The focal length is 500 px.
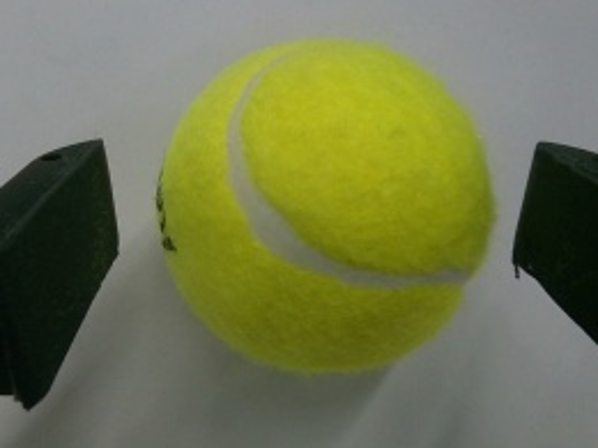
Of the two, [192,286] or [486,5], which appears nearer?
[192,286]

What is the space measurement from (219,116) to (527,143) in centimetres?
12.4

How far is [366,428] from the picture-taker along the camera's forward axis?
4.88 inches

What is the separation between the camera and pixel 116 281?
0.120 metres

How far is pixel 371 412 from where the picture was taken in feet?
0.412

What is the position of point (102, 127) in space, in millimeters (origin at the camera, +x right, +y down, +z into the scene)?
(-53, -26, 132)

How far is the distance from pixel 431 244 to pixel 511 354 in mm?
81

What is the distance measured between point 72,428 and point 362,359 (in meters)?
0.067

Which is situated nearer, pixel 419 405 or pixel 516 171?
pixel 419 405

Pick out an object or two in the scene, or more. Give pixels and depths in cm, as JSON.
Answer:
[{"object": "ball", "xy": [327, 205], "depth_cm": 7.3}]

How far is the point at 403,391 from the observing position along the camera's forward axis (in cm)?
12.9

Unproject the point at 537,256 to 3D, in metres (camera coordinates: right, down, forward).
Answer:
(0.045, 0.006, 0.095)

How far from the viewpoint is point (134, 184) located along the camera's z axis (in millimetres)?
129

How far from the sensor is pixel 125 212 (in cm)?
12.6

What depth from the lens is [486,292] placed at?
0.474ft

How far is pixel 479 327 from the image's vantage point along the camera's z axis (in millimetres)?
140

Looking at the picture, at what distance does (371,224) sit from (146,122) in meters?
0.085

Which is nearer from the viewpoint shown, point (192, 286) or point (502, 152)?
point (192, 286)
